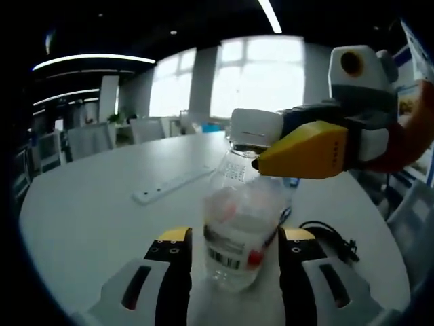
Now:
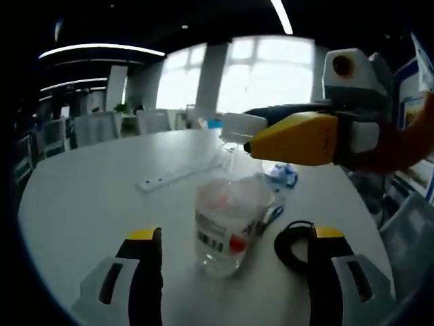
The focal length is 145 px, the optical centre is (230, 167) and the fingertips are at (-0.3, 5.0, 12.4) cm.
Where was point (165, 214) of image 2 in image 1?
[167, 227]
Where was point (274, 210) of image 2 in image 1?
[283, 213]
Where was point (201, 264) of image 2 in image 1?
[213, 279]
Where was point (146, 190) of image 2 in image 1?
[144, 202]
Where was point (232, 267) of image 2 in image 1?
[248, 280]
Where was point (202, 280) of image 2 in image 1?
[216, 297]
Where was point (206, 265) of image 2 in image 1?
[218, 281]
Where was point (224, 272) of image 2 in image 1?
[240, 286]
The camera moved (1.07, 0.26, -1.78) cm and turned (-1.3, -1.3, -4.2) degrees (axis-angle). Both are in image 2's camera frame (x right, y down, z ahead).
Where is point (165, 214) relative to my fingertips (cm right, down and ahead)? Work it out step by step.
Same point in image 1: (167, 227)
Lens distortion: too large to triangulate
Estimated depth ≈ 22.8 cm
Right of the camera ≈ -11.7 cm
Down from the camera ≈ 8.4 cm
From the fingertips = (right, down, depth) - fingertips = (-11.7, 8.4, 22.8) - (-0.3, 5.0, 12.4) = (-11.4, 3.4, 10.4) cm
Between the fingers? no
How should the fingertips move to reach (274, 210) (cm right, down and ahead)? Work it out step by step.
Same point in image 1: (283, 213)
Lens distortion: small
With the camera's turn undone = (283, 213) rotated by (1.3, 1.3, 4.2) degrees = (283, 214)
Shift in x = 283 - 274 = 9 px, too small to triangulate
Estimated depth ≈ 28.1 cm
Right of the camera ≈ 9.2 cm
Down from the camera ≈ 9.0 cm
From the fingertips = (right, down, depth) - fingertips = (9.2, 9.0, 28.1) - (-0.3, 5.0, 12.4) = (9.5, 4.0, 15.7) cm
Between the fingers? no
